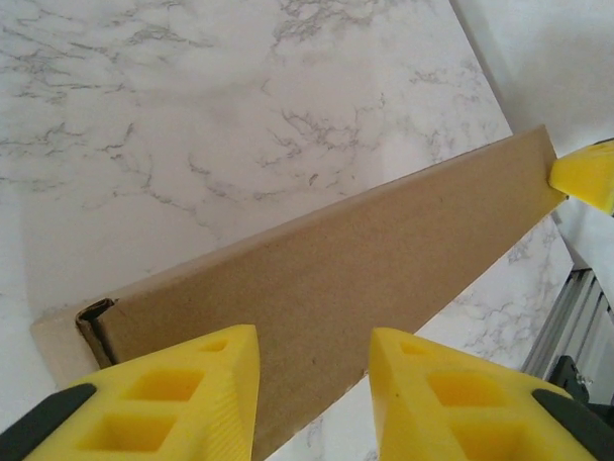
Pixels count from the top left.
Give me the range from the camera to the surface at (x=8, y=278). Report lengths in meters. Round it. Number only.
0.20
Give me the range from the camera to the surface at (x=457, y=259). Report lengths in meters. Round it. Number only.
0.18
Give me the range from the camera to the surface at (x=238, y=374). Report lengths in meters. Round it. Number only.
0.08
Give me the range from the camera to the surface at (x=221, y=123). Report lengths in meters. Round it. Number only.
0.30
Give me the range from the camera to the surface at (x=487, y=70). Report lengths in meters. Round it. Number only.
0.63
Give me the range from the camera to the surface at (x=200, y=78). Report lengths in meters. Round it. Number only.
0.30
